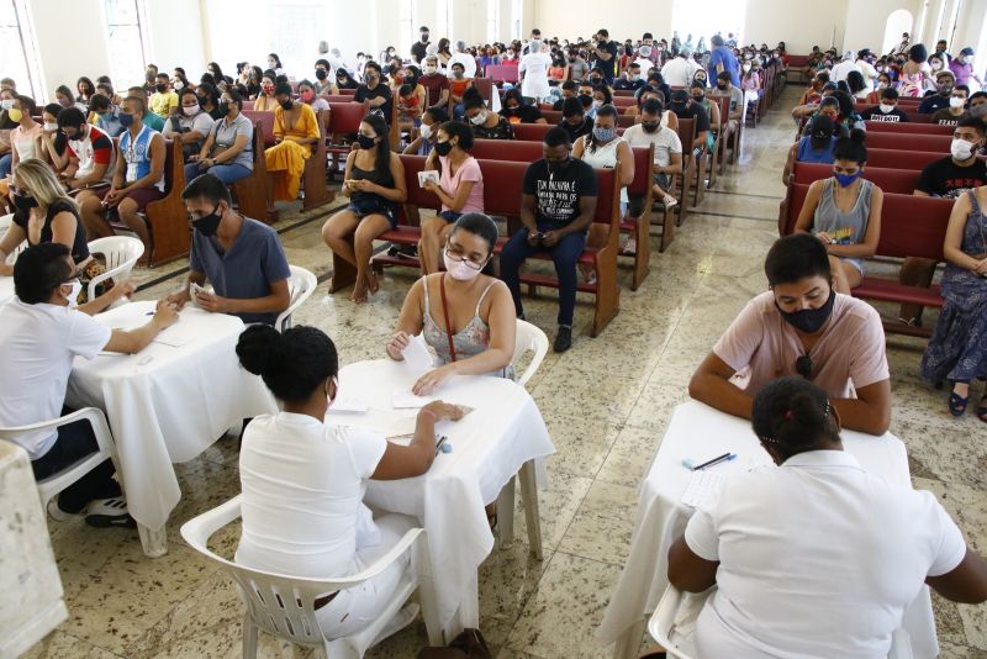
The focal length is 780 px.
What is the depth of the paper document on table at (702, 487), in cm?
193.3
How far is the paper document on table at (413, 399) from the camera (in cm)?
240.4
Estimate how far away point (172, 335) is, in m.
3.020
